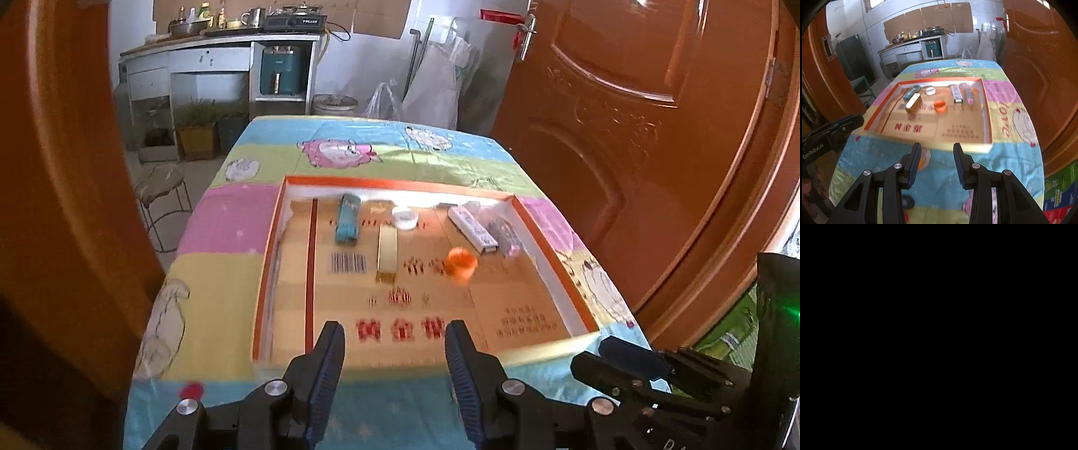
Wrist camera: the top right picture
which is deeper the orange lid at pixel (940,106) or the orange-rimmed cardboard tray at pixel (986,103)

the orange lid

